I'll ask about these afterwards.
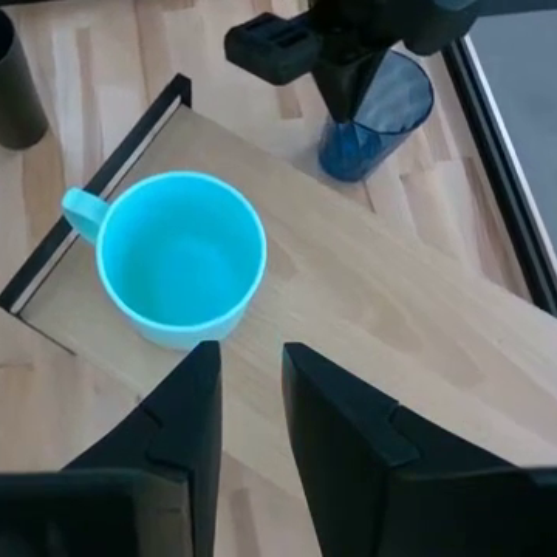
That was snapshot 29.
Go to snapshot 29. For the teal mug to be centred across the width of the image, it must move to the right.
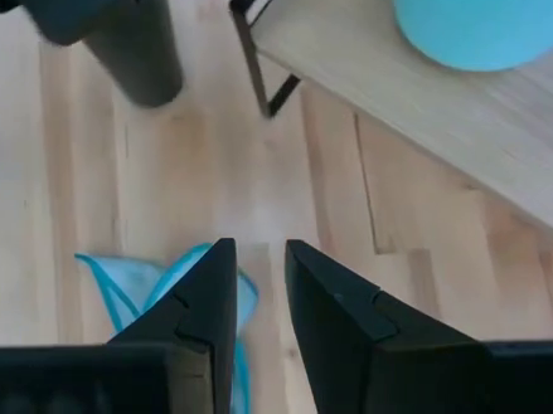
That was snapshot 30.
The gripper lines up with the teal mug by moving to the right.
